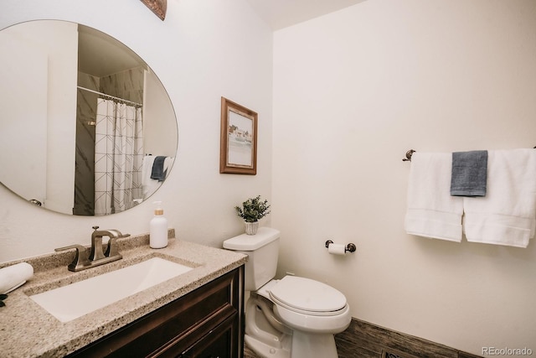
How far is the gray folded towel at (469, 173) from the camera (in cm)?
124.4
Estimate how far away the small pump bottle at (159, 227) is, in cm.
97.4
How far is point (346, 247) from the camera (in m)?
1.636
